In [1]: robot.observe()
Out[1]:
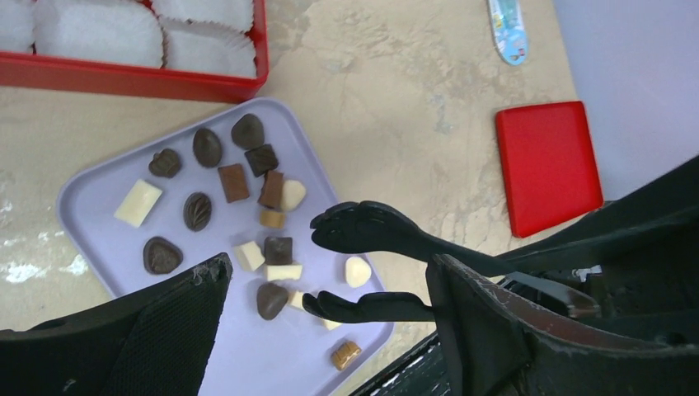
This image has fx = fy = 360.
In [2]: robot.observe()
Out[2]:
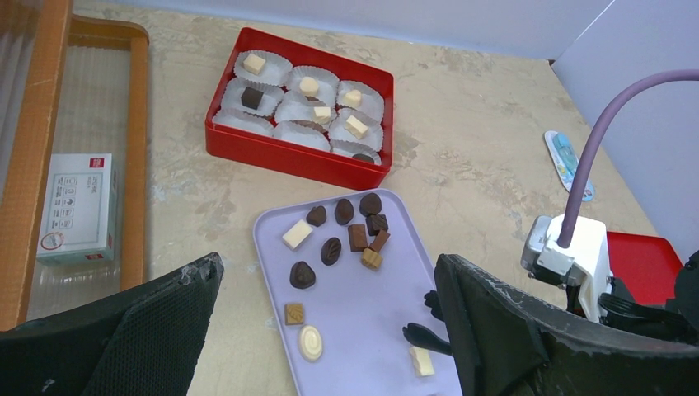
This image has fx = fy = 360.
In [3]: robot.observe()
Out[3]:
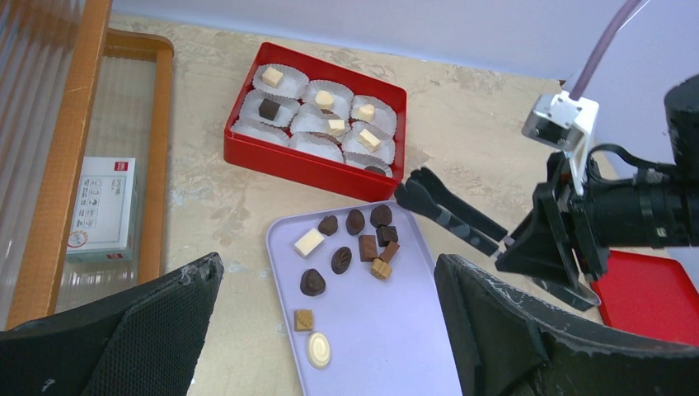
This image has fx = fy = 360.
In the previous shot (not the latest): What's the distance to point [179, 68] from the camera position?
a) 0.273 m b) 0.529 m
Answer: b
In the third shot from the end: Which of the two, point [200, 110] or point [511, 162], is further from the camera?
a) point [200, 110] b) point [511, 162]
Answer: b
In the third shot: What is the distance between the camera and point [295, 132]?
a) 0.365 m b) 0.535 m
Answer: b
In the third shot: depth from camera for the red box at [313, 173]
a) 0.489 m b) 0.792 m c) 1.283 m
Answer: a
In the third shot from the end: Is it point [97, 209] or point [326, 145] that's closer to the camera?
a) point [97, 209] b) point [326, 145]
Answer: a
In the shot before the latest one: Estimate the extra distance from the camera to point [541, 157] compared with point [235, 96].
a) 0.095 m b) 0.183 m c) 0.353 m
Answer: b
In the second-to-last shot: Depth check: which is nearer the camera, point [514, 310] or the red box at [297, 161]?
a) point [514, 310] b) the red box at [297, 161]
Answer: a
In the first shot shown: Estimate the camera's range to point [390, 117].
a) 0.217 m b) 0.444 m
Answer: b
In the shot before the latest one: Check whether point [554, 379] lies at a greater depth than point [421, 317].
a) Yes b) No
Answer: b
